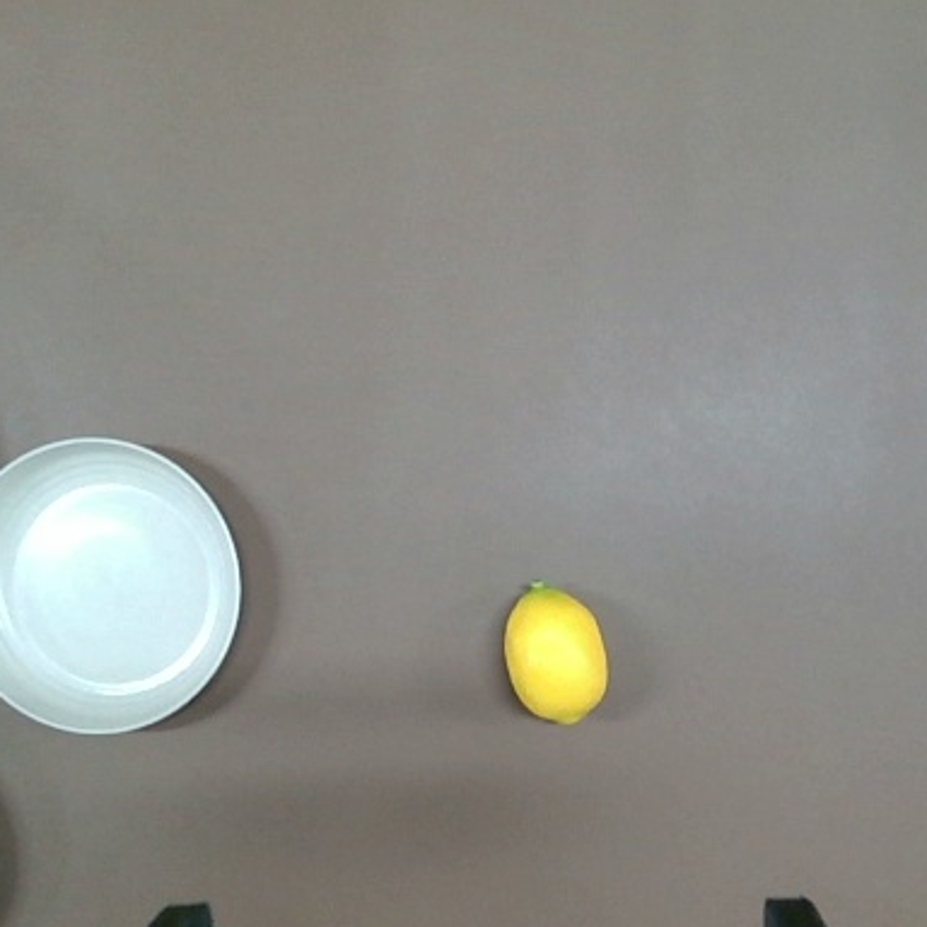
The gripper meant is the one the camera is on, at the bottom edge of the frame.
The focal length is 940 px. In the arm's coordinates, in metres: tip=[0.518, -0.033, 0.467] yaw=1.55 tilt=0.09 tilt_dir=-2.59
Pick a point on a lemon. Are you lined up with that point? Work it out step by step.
Lemon: at (556, 655)
Where the gripper would land: (564, 645)
Error right in the picture: about -0.005 m
Error up in the picture: about -0.006 m
Picture right, in the arm's axes = (cos(yaw), sin(yaw)) = (cos(1.55), sin(1.55)) = (0.021, 1.000)
Picture up, in the arm's axes = (-sin(yaw), cos(yaw)) = (-1.000, 0.021)
Move = error right * picture right + error up * picture up = -0.005 * (0.021, 1.000) + (-0.006) * (-1.000, 0.021) = (0.006, -0.005) m
New position = tip + move = (0.518, -0.033) + (0.006, -0.005) = (0.524, -0.038) m
Length of the move = sqrt(0.006^2 + (-0.005)^2) = 0.008 m
Lined up (within 0.02 m)? 0.008 < 0.02, so yes
